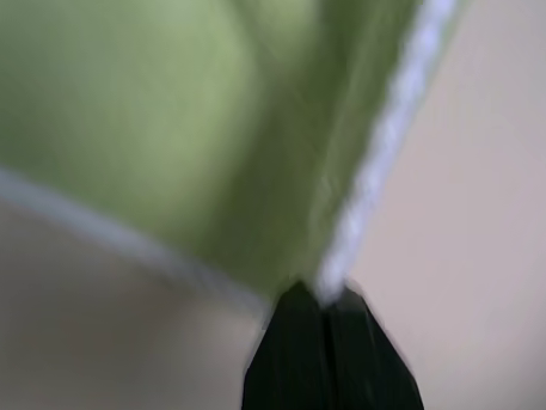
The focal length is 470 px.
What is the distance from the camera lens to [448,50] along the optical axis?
194 mm

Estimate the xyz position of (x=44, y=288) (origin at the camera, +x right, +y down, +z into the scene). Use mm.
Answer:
(-77, 28, 155)

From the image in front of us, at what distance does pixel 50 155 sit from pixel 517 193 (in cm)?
19.0

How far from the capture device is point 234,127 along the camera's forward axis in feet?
0.524

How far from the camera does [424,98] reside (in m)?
0.193

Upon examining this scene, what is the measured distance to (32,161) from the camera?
0.146 metres

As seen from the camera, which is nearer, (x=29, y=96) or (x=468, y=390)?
(x=29, y=96)

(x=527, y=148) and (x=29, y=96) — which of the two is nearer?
(x=29, y=96)

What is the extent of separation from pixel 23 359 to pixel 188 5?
5.10 inches

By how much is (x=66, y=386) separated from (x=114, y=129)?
91mm

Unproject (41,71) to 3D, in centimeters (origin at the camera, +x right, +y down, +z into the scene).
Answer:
(-7.1, -4.1, 14.4)

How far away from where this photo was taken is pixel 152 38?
15.1cm

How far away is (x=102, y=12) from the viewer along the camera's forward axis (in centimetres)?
14.7

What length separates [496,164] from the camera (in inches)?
8.05

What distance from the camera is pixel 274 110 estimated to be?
0.150 meters

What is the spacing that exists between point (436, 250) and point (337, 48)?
0.337 feet

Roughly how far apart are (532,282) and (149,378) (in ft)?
0.573

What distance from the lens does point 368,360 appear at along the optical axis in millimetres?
79

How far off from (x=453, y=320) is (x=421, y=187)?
62mm

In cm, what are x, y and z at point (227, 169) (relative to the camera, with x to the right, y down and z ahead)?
(-1.5, -1.2, 16.1)
